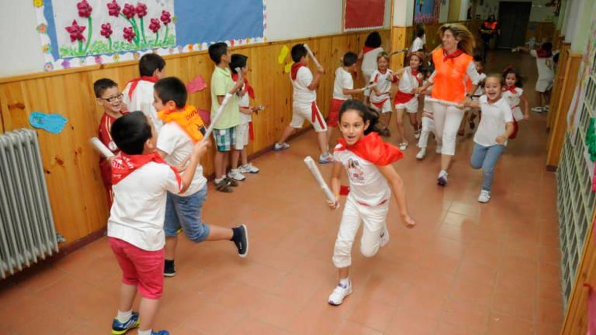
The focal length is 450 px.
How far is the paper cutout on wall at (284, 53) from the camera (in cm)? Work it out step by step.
Edge pixels: (287, 45), (280, 63)
Physical size ≈ 22.9 cm
Apparent size = √((287 − 280)² + (63 − 45)²) = 19 px
Depth = focal length × physical size ÷ apparent size = 450 × 22.9 ÷ 19 = 542.4 cm
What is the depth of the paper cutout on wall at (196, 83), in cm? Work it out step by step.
Edge pixels: (187, 91), (204, 80)
Physical size ≈ 18.4 cm
Apparent size = √((204 − 187)² + (91 − 80)²) = 20 px
Depth = focal length × physical size ÷ apparent size = 450 × 18.4 ÷ 20 = 414.0 cm
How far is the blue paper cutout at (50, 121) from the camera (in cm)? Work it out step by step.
Edge pixels: (28, 115), (65, 126)
Physical size ≈ 24.5 cm
Apparent size = √((65 − 28)² + (126 − 115)²) = 39 px
Depth = focal length × physical size ÷ apparent size = 450 × 24.5 ÷ 39 = 282.7 cm
